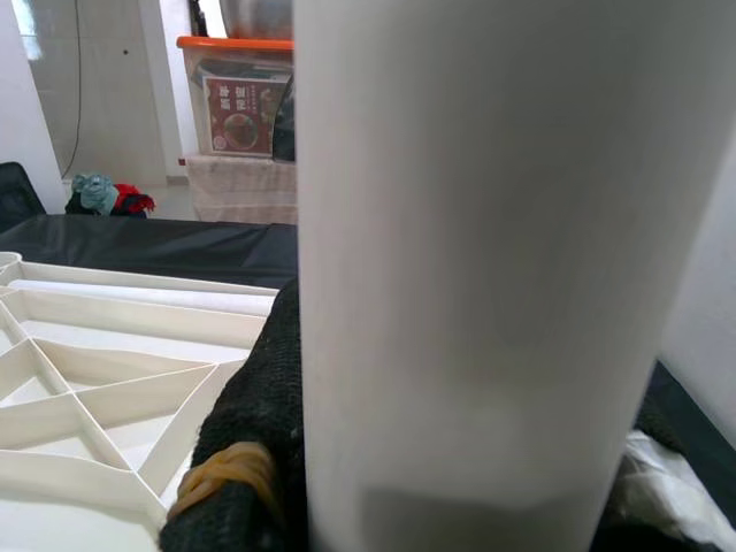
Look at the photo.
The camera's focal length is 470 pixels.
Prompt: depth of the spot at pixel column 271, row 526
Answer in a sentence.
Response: That's 6.8 centimeters.

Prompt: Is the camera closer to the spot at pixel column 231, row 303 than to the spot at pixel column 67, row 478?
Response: no

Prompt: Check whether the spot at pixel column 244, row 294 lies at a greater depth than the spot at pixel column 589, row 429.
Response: yes

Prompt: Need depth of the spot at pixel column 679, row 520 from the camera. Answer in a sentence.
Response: Its depth is about 6.4 centimeters.

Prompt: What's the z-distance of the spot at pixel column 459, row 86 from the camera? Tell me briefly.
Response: Maybe 4.7 centimeters.

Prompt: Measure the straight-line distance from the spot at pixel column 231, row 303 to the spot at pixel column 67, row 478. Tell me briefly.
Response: Looks like 18.1 centimeters.

